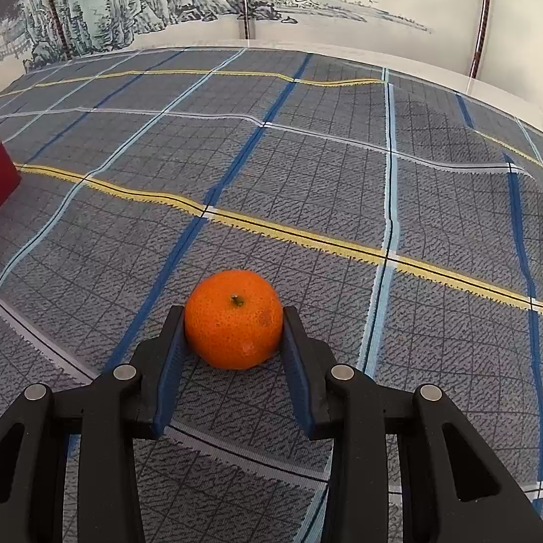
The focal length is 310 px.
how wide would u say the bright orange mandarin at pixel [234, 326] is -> 3.6 centimeters
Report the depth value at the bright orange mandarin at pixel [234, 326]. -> 10.0 centimeters
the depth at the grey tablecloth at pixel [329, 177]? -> 18.9 centimeters
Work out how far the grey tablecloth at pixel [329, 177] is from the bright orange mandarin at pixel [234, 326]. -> 12.8 centimeters
